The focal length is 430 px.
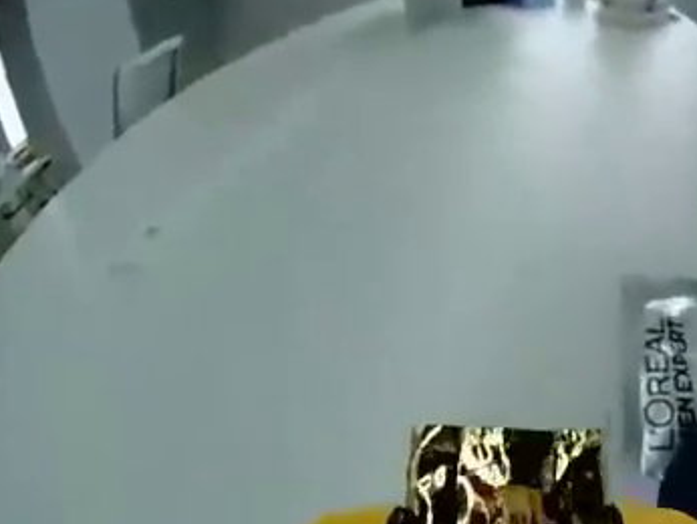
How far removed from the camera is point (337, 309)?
0.216 meters

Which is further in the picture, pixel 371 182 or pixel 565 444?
pixel 371 182

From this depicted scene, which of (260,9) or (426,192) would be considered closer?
(426,192)

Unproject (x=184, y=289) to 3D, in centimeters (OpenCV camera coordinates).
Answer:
(-11.4, 1.4, 27.7)

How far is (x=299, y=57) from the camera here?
78.7cm

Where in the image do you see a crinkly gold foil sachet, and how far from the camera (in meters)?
(506,520), 0.098 meters

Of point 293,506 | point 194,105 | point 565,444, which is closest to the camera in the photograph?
point 565,444

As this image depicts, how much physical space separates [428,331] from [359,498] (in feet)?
0.263

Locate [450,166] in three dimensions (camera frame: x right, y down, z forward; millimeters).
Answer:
(68, -68, 290)

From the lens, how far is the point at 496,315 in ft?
0.596

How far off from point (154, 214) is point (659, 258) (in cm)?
41.7

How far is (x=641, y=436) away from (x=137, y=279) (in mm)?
341

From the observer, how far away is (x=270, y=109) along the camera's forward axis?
1.733 ft

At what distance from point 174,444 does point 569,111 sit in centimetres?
38.0

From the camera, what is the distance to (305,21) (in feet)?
7.721

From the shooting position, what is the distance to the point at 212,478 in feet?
0.542

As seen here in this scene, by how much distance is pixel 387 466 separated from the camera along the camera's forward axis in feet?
0.477

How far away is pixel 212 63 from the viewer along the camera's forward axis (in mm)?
2676
